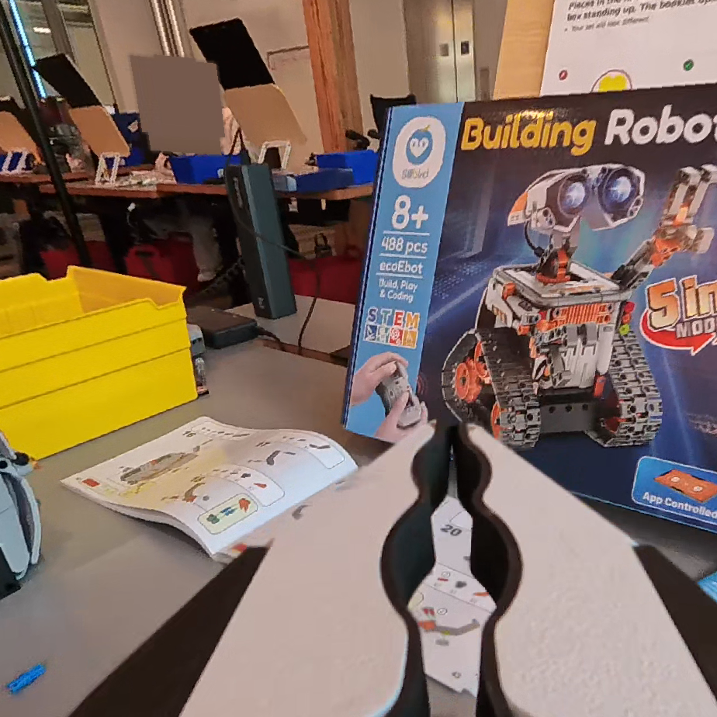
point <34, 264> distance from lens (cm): 501
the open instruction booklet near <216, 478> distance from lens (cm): 43
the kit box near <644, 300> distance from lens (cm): 33
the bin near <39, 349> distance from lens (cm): 52
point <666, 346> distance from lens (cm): 32
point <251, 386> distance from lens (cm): 64
